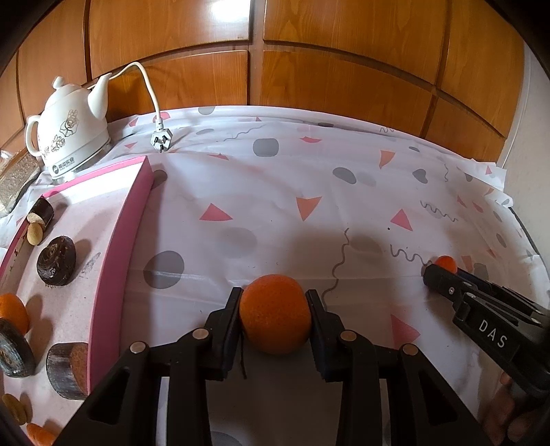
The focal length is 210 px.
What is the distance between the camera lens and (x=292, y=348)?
3.51 inches

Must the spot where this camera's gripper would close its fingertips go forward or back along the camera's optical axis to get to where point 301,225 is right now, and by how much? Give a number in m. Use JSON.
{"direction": "forward", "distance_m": 0.041}

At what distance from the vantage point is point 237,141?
24.4 centimetres

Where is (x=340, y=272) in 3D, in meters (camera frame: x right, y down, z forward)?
(0.048, 0.023, 0.143)

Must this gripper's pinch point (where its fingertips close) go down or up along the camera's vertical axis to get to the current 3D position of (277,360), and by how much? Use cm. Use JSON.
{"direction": "down", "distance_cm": 2.9}

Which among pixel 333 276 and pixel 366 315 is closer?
pixel 366 315

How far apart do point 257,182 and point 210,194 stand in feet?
0.163

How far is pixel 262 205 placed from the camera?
0.604 feet

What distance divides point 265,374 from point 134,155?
0.313m

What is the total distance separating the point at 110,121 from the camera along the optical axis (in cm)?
31.7

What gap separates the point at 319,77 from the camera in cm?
29.7

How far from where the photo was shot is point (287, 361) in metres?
0.099

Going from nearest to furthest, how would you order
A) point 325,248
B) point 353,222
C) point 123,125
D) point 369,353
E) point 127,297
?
point 369,353
point 127,297
point 325,248
point 353,222
point 123,125

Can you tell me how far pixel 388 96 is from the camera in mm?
308

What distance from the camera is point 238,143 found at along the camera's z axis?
0.242 m

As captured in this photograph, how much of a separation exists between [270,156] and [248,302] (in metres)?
0.197

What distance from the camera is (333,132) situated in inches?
12.56

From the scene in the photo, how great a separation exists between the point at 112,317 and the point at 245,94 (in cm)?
40.0

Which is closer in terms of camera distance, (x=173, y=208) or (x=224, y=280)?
(x=224, y=280)

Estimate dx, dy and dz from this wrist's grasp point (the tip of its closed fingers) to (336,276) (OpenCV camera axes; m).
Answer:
(0.044, -0.009, 0.010)

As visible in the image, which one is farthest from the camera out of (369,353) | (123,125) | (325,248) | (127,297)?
(123,125)

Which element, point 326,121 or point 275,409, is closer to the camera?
point 275,409

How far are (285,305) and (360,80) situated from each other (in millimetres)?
423

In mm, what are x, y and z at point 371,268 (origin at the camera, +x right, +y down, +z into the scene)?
(76, 22, 148)

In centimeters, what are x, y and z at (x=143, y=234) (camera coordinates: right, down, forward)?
(-10.3, -0.4, 14.6)

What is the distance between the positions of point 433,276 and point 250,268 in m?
0.143

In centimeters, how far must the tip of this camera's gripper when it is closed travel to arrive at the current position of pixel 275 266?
2.0
